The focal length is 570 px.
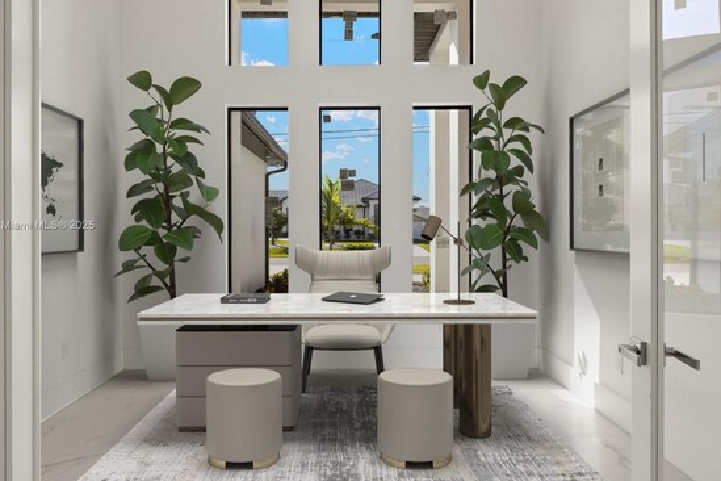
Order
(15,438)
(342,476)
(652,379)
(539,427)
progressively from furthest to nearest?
(539,427)
(342,476)
(652,379)
(15,438)

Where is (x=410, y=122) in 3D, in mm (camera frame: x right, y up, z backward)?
(408, 965, -4703)

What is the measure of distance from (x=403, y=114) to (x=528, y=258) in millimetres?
1534

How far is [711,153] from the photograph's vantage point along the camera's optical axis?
1014mm

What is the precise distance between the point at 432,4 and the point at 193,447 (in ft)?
12.7

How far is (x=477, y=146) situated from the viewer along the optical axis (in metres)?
4.12

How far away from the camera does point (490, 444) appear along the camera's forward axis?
10.1 ft

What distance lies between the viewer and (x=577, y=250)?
390 centimetres

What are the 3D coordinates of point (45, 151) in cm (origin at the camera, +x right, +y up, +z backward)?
(-189, 53, -340)

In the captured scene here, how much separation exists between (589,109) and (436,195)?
67.1 inches

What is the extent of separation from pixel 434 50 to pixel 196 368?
10.8 ft

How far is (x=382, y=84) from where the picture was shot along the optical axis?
467cm

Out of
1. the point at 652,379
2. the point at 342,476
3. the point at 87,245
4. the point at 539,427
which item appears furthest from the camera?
the point at 87,245

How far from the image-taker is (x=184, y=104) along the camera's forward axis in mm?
4639

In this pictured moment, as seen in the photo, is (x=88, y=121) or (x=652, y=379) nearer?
(x=652, y=379)

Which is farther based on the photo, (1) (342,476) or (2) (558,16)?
(2) (558,16)

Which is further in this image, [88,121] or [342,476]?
[88,121]

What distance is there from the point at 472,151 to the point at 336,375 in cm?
215

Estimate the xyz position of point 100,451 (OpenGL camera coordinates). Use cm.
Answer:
(-134, -109, -297)

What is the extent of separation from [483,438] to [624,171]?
1.67 m

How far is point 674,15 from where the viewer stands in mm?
1121

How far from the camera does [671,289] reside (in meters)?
1.14

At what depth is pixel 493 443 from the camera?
3111 millimetres
